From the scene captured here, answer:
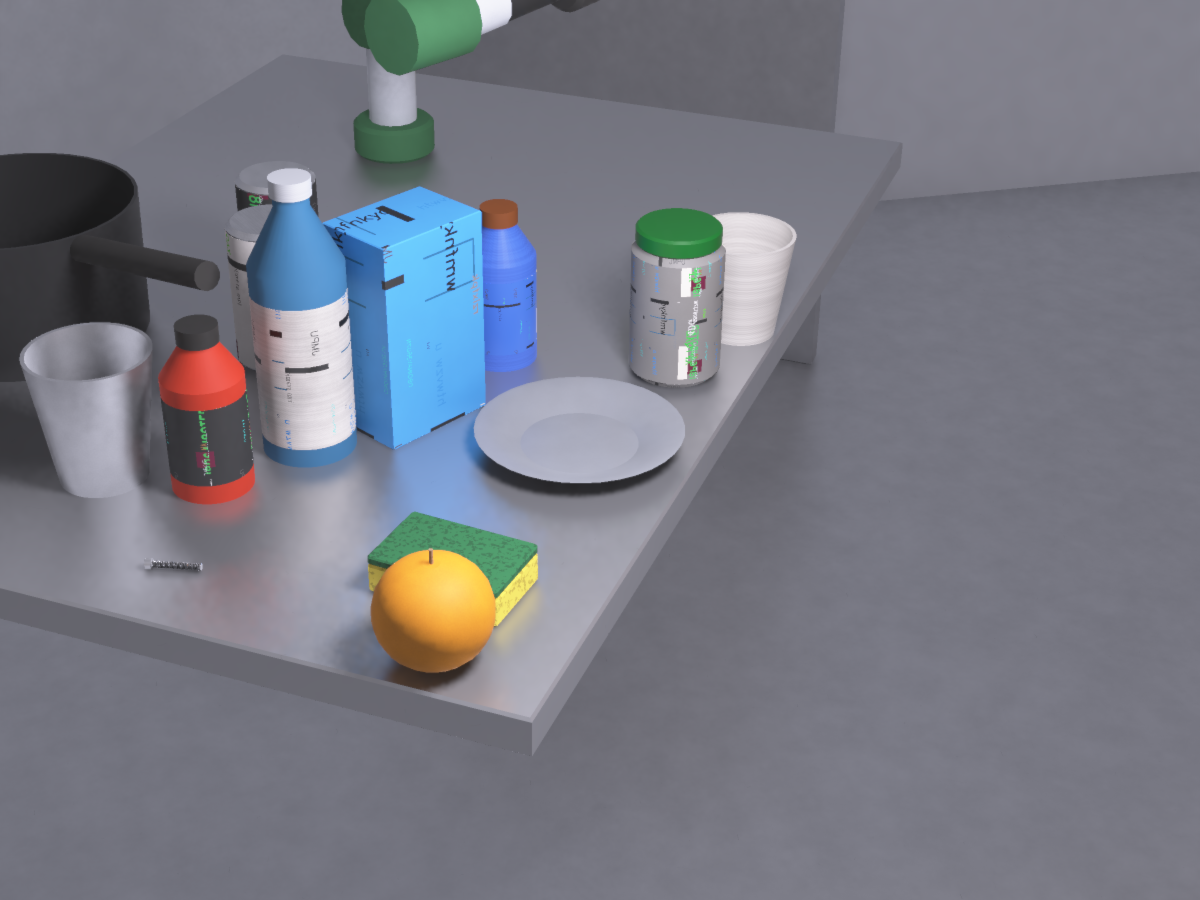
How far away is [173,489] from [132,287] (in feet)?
0.820

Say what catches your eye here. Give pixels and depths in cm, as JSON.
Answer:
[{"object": "jar", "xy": [676, 297], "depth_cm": 140.7}]

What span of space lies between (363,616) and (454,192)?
70.2 centimetres

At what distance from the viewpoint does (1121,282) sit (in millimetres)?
3738

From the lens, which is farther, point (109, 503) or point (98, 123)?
point (98, 123)

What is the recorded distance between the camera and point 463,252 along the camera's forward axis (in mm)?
1344

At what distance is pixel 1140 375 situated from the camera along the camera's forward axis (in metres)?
3.395

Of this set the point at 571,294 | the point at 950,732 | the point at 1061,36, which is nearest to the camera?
the point at 571,294

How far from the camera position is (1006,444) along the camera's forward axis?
3.172m

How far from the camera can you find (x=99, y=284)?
4.750 feet

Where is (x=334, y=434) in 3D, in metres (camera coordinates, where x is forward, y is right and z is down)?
(1.339, -0.194, -0.011)

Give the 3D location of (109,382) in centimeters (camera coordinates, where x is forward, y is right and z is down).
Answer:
(125.0, -33.5, -4.6)

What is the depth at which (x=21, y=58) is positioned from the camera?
11.379 ft

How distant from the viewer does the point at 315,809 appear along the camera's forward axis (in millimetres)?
2357

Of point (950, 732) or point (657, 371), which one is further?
point (950, 732)

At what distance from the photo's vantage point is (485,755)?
2451mm

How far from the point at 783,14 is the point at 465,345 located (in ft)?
6.194

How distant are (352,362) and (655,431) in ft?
0.761
